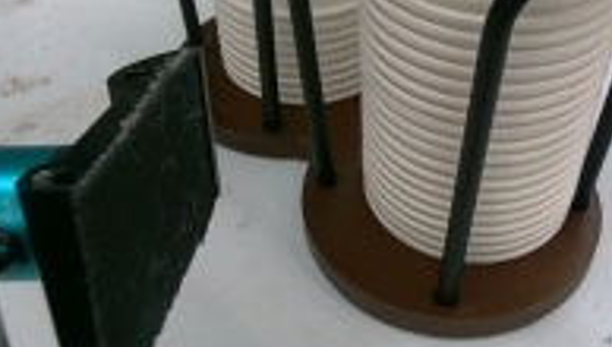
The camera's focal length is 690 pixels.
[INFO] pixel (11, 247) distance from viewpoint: 8.3 cm
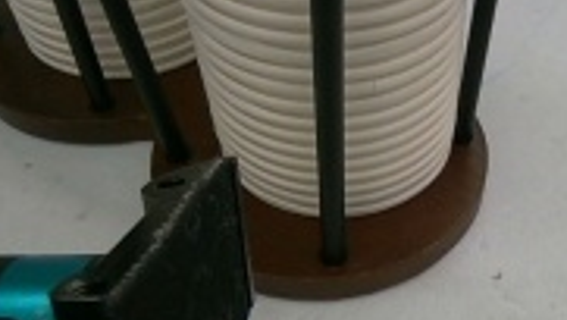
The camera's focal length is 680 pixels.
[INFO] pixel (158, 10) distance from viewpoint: 25.0 cm
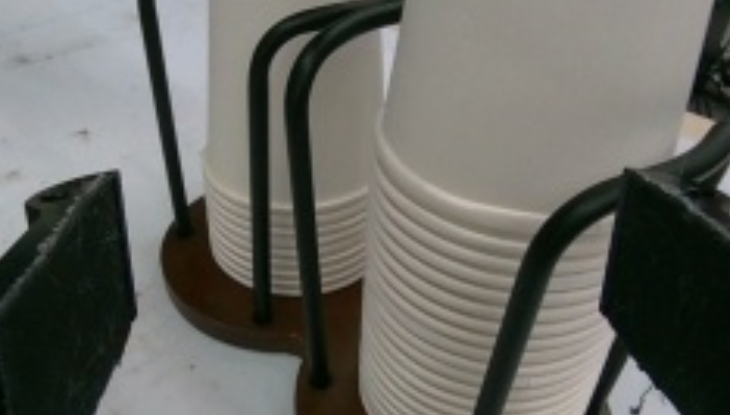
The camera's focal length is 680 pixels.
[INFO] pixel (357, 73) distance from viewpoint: 23.5 cm
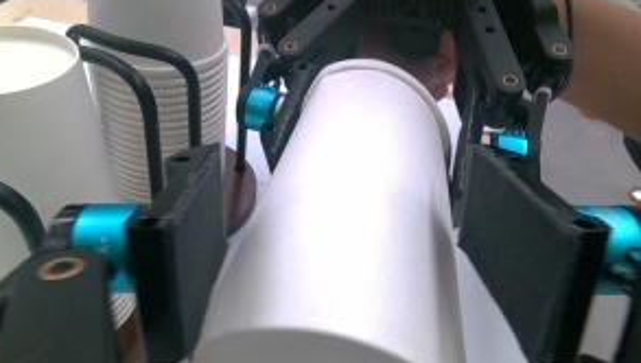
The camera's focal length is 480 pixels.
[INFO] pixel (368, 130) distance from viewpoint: 11.8 cm
